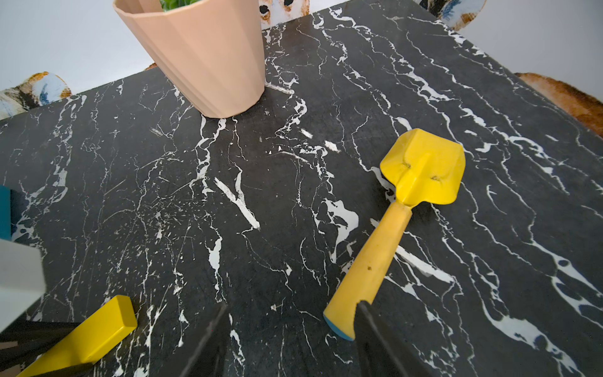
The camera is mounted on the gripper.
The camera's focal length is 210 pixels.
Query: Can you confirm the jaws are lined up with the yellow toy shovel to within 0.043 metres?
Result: nope
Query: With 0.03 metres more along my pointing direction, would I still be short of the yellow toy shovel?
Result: yep
